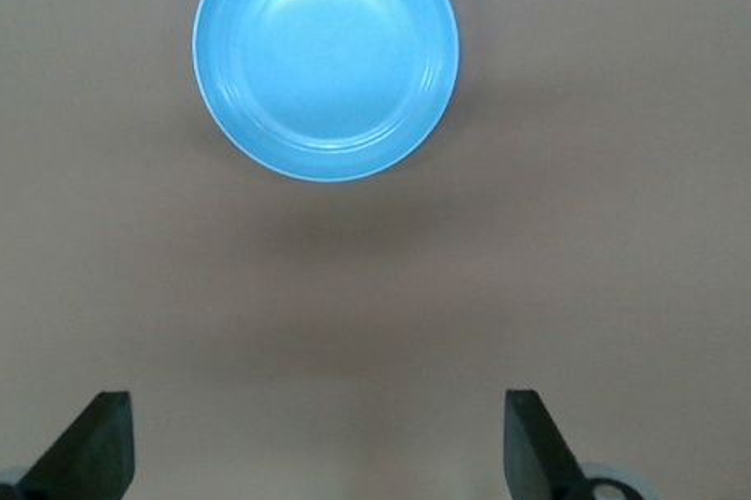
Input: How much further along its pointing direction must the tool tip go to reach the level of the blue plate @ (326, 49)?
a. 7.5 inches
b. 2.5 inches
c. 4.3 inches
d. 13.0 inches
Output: d
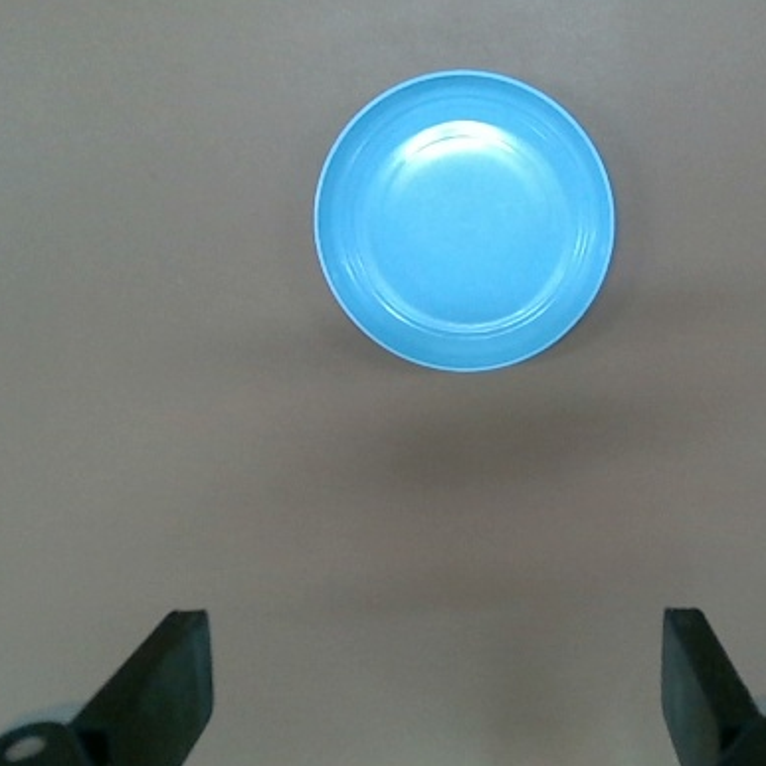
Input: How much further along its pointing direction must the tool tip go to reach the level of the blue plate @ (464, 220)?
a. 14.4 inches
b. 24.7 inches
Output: a
